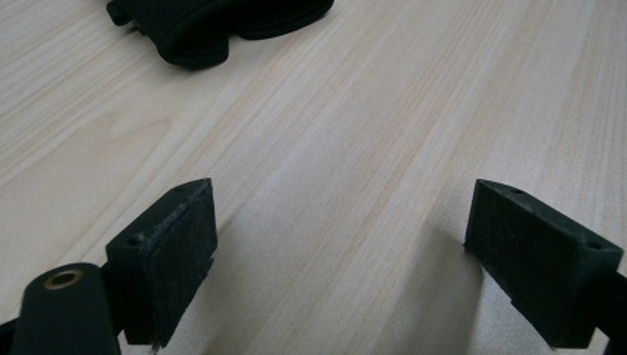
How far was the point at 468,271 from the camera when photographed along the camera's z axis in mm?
101

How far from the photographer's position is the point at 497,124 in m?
0.127

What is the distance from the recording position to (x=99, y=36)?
0.149 m

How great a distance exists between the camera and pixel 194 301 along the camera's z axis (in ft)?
0.315

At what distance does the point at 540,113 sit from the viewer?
0.129m

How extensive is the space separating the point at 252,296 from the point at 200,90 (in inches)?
3.38

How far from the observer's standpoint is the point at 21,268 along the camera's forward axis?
100 millimetres

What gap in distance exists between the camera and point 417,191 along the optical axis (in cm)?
11.3

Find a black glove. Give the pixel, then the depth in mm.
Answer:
(215, 25), 140 mm

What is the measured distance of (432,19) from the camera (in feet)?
0.511

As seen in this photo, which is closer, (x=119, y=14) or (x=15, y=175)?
(x=15, y=175)

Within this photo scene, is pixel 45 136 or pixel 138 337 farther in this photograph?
pixel 45 136

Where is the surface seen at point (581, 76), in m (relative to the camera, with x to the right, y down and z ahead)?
(0.117, -0.044, 0.139)

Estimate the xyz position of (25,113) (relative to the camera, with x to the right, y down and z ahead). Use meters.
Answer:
(-0.115, -0.026, 0.128)

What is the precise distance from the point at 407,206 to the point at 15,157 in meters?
0.144

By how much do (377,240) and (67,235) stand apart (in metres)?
0.102

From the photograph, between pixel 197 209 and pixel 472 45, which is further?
pixel 472 45
